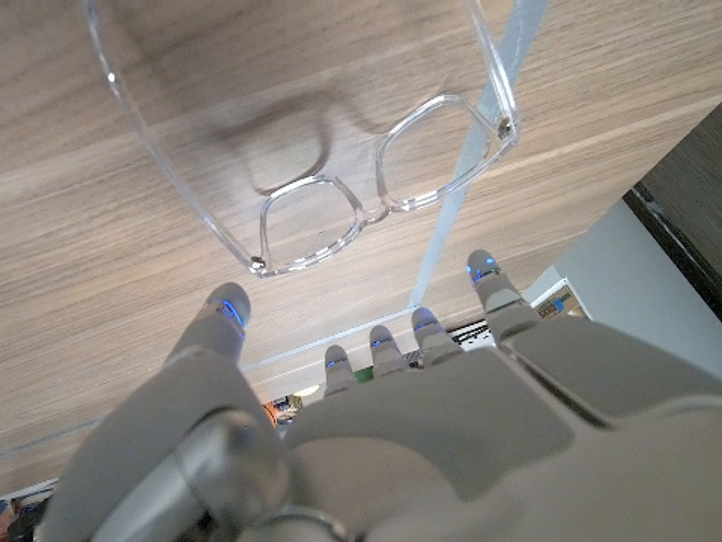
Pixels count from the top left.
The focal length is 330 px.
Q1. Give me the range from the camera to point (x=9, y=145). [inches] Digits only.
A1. 4.6

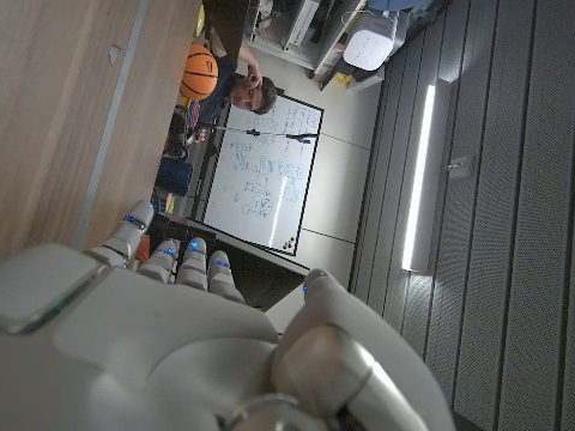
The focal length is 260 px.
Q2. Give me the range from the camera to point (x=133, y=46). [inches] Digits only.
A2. 10.1

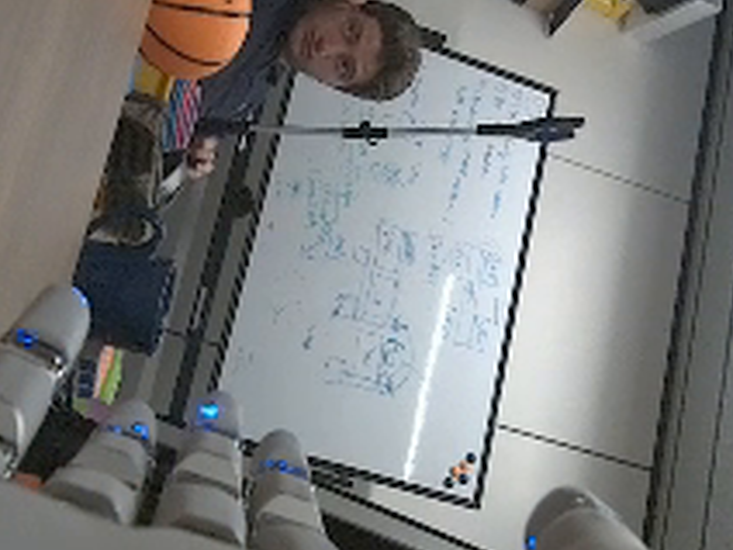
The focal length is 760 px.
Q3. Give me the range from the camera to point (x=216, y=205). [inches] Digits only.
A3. 80.7

